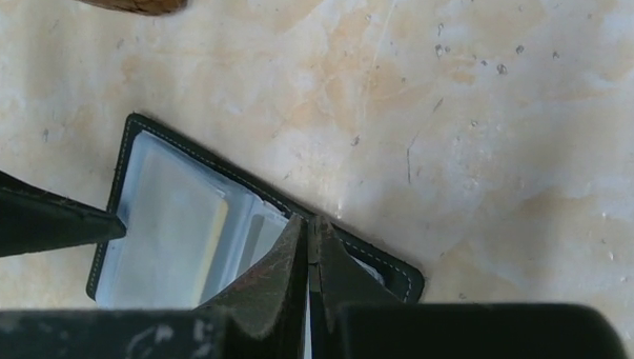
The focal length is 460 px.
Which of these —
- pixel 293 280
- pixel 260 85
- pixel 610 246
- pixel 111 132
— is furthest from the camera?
pixel 111 132

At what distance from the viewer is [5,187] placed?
19.1cm

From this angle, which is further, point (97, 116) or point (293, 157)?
point (97, 116)

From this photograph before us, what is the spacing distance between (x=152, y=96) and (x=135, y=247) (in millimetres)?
73

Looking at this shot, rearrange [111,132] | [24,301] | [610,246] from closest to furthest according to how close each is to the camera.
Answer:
[610,246], [111,132], [24,301]

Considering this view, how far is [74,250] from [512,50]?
249 mm

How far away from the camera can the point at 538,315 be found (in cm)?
3.3

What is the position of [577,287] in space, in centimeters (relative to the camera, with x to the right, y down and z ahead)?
(7.6, 3.2, 13.2)

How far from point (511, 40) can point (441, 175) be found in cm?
4.7

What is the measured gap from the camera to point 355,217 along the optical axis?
168 millimetres

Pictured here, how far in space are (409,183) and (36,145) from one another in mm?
238

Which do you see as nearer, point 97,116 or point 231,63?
point 231,63

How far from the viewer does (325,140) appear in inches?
6.79

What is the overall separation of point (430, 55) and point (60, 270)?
0.245m

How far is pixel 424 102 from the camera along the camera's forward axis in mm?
152

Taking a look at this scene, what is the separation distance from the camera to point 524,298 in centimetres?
14.0

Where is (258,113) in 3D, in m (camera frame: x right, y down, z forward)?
(-0.024, -0.028, 0.188)

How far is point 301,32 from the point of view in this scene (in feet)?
0.573

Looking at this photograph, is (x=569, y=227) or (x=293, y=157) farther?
(x=293, y=157)

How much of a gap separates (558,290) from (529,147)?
43 millimetres

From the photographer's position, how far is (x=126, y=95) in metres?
0.231

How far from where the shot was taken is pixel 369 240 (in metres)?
0.166

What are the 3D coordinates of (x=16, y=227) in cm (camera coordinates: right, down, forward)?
(-13.4, 2.1, 20.4)
